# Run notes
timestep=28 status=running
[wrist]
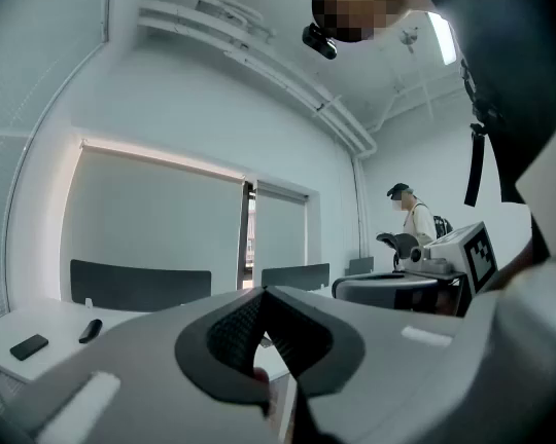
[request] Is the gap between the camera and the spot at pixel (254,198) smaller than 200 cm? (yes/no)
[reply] Yes
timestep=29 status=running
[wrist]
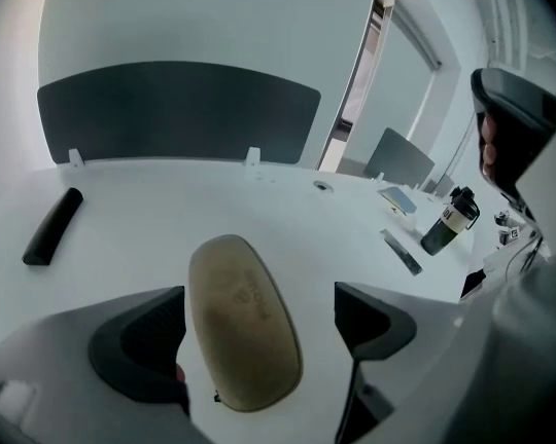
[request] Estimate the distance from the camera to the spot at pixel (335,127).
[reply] 69.8 cm
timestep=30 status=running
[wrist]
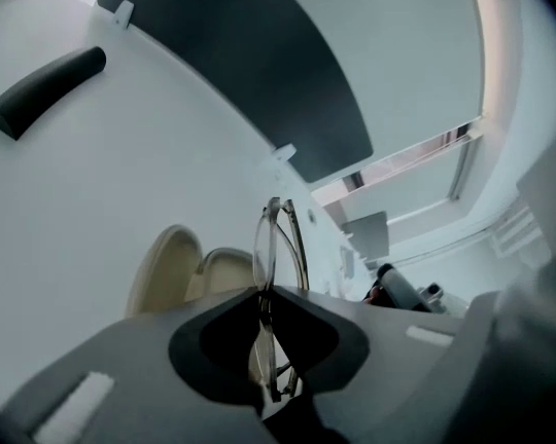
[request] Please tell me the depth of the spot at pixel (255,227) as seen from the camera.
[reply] 27.9 cm
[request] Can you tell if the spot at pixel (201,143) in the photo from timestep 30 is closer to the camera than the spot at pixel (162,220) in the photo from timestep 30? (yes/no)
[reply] No
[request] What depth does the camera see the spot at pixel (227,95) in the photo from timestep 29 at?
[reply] 28.8 cm
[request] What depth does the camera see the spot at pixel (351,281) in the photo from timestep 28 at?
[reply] 15.1 cm
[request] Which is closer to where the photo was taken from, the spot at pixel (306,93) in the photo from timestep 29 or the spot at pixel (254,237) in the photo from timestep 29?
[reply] The spot at pixel (254,237) in the photo from timestep 29
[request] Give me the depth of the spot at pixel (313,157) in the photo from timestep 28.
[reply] 175.9 cm
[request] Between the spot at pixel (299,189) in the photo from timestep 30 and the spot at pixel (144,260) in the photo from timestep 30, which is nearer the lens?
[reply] The spot at pixel (144,260) in the photo from timestep 30
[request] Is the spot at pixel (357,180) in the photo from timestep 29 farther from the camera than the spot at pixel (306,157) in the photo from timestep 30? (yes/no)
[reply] Yes
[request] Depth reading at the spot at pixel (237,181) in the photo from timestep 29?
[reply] 36.0 cm
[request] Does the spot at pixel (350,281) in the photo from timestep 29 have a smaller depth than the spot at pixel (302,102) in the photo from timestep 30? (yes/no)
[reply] Yes
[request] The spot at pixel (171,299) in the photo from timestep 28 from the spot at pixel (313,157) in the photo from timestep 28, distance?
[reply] 189.9 cm
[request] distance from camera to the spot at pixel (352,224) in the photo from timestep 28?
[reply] 217.6 cm
